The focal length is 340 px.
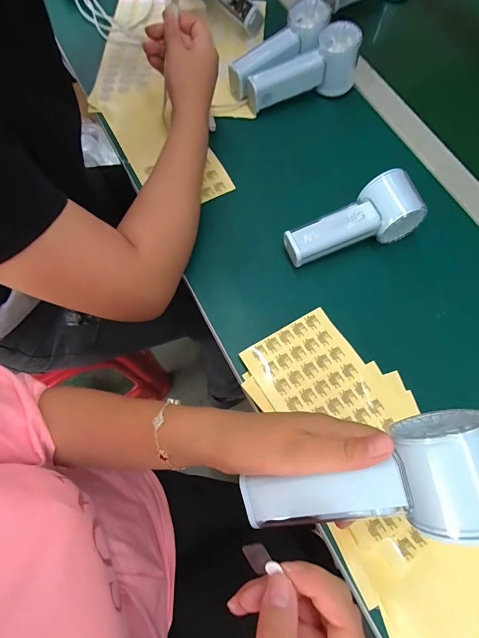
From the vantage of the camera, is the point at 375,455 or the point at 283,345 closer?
the point at 375,455

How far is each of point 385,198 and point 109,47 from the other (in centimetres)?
50.3

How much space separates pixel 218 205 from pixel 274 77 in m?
0.186

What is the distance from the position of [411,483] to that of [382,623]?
0.624ft

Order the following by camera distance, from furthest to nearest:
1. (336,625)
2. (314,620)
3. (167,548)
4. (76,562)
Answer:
(167,548) > (76,562) > (314,620) > (336,625)

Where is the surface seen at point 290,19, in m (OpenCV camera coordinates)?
(0.068, -0.394, 0.521)

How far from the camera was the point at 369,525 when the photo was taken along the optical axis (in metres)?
0.284

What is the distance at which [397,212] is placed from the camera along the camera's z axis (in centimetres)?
38.6

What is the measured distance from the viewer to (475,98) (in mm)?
780

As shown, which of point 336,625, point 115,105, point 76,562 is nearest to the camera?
point 336,625

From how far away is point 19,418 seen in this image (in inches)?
10.93

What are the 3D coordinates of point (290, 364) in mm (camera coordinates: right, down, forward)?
(53, 53, 351)

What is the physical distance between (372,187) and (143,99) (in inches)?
14.01

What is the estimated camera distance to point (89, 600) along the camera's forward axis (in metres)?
0.208

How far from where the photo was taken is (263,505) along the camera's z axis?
0.209 meters

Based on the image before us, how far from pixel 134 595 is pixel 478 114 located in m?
1.054

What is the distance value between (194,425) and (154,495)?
0.278 metres

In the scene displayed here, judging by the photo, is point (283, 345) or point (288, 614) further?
point (283, 345)

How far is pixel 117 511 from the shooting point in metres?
0.370

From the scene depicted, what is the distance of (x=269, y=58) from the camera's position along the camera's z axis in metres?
0.524

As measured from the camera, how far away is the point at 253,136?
52.0 cm

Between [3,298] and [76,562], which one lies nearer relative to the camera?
[76,562]

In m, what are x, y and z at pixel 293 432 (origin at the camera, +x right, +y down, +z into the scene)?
(0.033, 0.071, 0.200)
